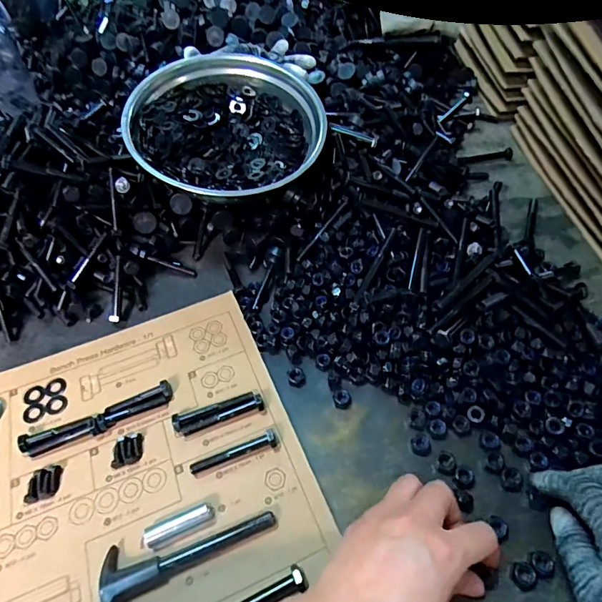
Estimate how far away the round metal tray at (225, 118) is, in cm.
51.1
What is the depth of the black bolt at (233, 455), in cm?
38.4
